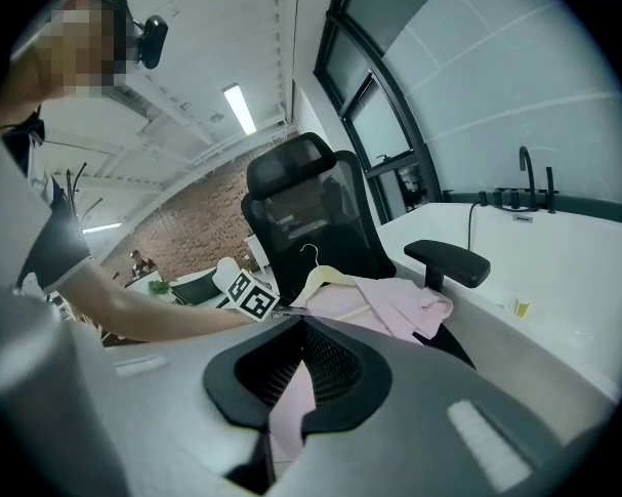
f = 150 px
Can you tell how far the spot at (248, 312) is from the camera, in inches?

10.7

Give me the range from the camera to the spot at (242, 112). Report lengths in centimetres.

153.4

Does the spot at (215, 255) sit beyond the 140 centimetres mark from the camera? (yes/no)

yes

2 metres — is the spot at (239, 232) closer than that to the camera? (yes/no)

no

